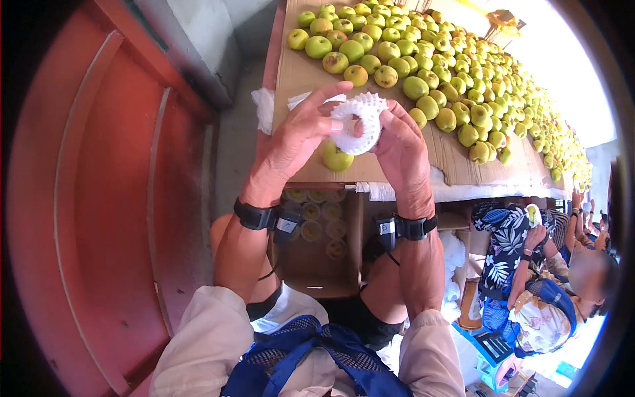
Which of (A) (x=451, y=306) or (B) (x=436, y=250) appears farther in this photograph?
(A) (x=451, y=306)

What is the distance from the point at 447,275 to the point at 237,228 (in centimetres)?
74.7

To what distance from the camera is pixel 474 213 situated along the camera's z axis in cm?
61.8

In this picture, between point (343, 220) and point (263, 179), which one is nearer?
point (263, 179)

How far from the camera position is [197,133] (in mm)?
707

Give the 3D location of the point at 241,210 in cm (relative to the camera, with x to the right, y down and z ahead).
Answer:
(-10.7, 0.7, 28.2)

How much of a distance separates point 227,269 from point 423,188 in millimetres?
327

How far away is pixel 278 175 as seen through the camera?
26.7 centimetres

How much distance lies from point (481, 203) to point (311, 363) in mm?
773

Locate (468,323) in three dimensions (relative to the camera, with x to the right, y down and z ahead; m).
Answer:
(0.694, 0.535, 0.603)

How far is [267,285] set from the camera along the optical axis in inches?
17.07

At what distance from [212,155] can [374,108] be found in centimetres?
76.9

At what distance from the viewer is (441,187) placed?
43.0cm

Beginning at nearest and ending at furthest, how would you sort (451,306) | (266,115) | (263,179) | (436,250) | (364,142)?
(364,142), (263,179), (436,250), (266,115), (451,306)

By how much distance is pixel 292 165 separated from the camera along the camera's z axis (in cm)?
27.8

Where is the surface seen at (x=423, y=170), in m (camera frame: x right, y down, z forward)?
(0.143, -0.046, 0.238)

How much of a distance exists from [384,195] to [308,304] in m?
0.353

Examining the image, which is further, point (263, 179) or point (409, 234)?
point (409, 234)

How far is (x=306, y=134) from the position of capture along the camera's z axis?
21.7 centimetres

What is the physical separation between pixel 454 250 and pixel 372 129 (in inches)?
24.83

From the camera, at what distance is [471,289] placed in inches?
24.35

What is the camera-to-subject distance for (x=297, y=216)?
28.7 centimetres

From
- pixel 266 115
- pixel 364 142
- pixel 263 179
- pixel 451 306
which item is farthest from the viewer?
pixel 451 306
